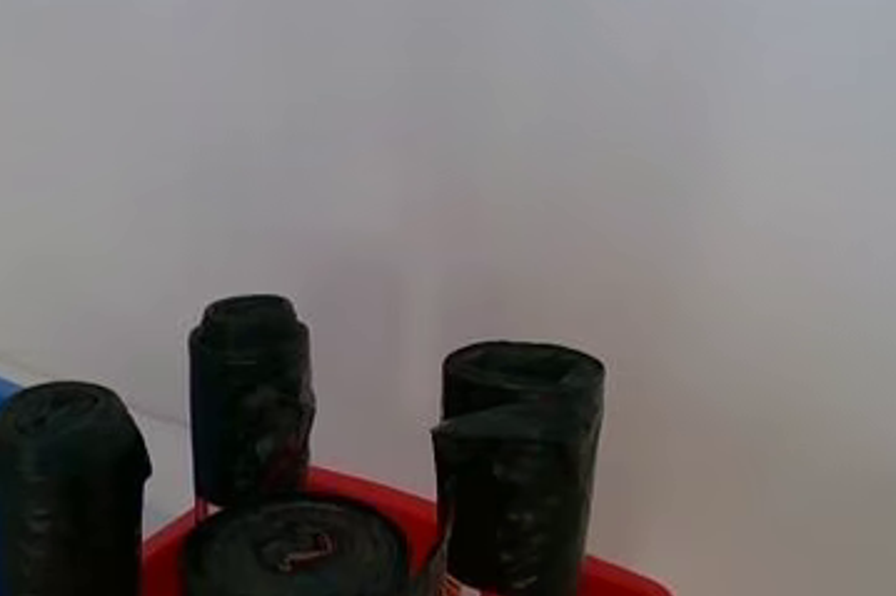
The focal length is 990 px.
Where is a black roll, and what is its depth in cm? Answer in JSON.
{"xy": [250, 397], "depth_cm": 31.7}
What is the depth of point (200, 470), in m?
0.336
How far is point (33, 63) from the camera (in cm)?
56.8
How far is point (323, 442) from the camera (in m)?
0.544
